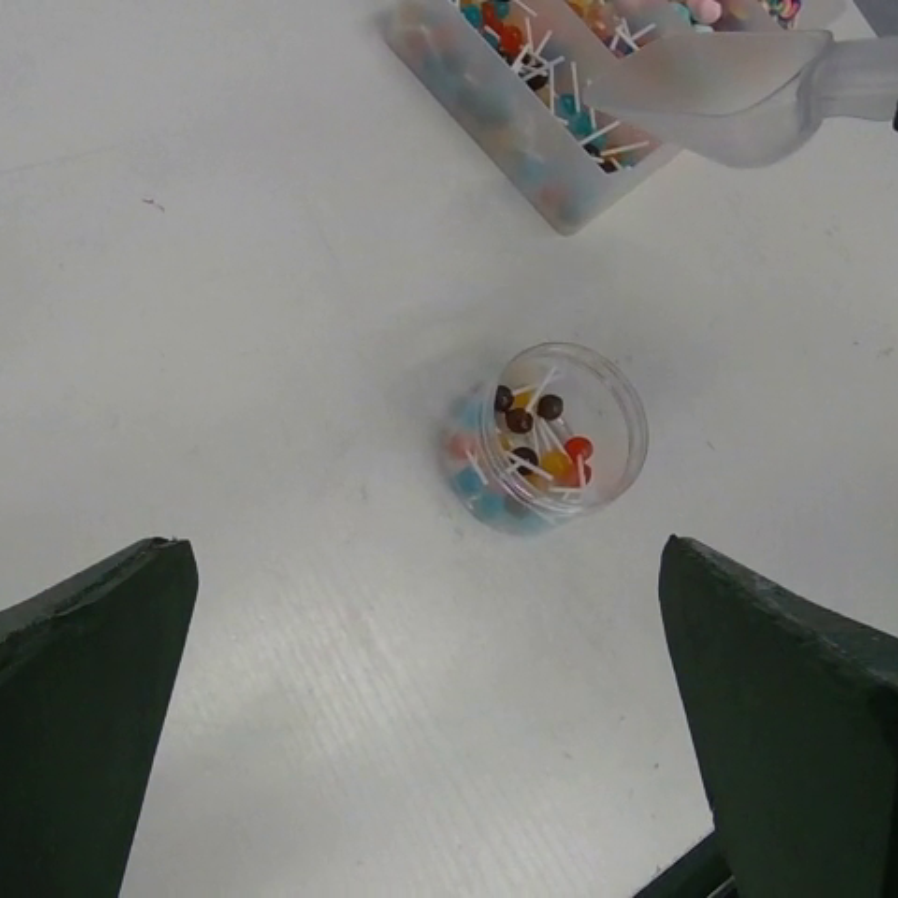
Determine if the end effector, advanced 20 inches along its pointing direction, would still be short of the little jar. Return a boolean.
Answer: False
Relative to the hand, does the little jar fall on the left or right?
Answer: Right
